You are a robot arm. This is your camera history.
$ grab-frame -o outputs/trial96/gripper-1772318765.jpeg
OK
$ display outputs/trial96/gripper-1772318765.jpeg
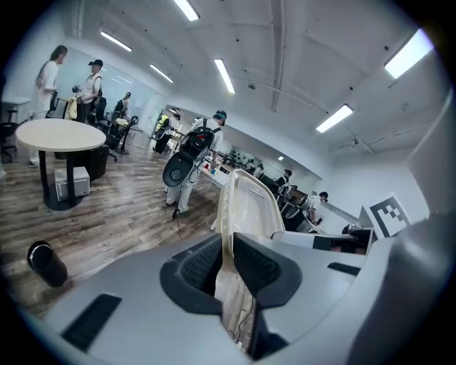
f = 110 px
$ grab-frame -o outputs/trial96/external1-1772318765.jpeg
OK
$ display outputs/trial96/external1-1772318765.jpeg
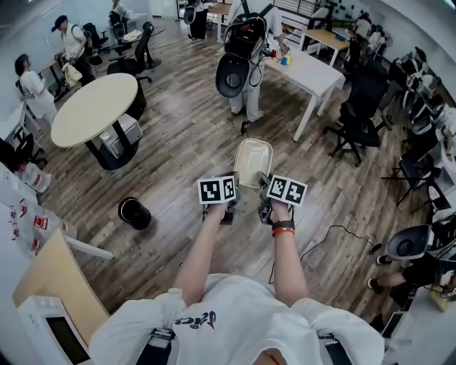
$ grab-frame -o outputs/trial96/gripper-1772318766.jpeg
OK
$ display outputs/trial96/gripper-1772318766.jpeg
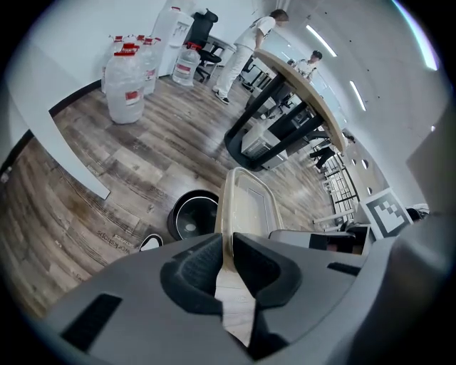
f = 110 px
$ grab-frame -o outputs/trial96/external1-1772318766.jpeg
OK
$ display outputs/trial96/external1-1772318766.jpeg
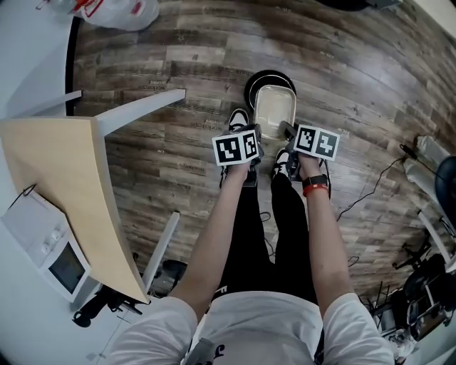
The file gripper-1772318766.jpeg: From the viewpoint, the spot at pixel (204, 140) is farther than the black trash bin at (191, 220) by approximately 0.35 m.
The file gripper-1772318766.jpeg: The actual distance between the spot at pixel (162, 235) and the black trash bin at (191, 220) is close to 0.18 m.
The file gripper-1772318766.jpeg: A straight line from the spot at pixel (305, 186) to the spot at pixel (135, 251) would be 2.57 m long.
